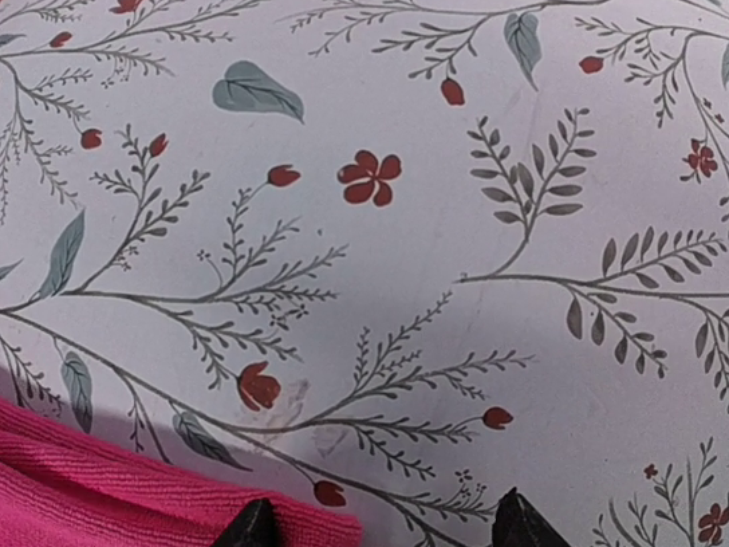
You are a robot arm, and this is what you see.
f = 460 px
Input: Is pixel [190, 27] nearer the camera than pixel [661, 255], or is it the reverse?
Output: pixel [661, 255]
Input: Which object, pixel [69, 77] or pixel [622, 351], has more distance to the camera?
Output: pixel [69, 77]
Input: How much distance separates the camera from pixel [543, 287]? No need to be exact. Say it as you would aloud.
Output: eleven centimetres
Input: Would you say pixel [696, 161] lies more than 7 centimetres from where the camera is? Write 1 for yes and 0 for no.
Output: 1
